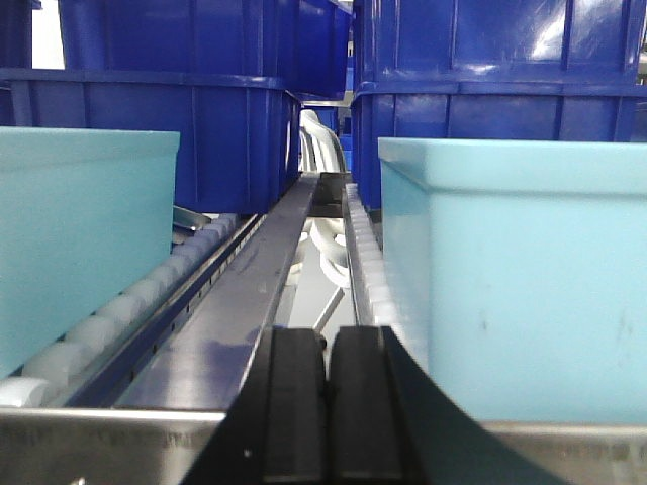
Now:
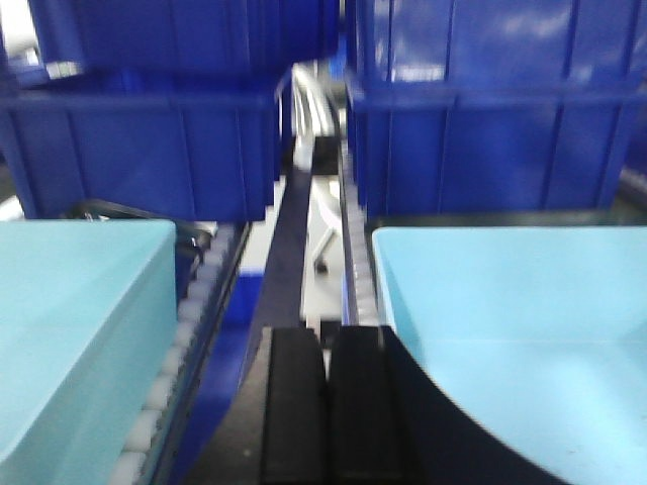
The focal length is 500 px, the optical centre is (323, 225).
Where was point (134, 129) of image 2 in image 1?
[146, 104]
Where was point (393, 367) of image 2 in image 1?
on the gripper
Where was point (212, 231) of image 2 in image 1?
[213, 217]
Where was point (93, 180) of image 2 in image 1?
hidden
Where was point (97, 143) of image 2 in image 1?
[108, 117]
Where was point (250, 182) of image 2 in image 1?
[255, 163]
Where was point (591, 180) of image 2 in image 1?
hidden
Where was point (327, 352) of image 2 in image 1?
on the gripper
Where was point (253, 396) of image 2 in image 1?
on the gripper
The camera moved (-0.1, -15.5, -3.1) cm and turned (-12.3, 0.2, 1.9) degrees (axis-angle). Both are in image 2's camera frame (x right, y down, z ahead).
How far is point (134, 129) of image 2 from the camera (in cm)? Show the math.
In image 1: (146, 104)
Lens distortion: small
With the camera's turn undone = (146, 104) rotated by (12.3, -0.2, -1.9) degrees = (124, -11)
Disparity in y = -11 − 129 = -140 px
Pixels from centre = -11 − 225 = -236 px
Depth = (focal length × move down − pixels from centre × move ahead) ÷ disparity = (500 × (-15.5) − (-236) × (-3.1)) ÷ (-140) = (-7750 − 731.6) ÷ (-140) = -8481.6 ÷ (-140) = 60.6 cm
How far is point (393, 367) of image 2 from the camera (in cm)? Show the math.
In image 1: it moves with the camera, so can't triangulate
Estimated depth ≈ 9.5 cm
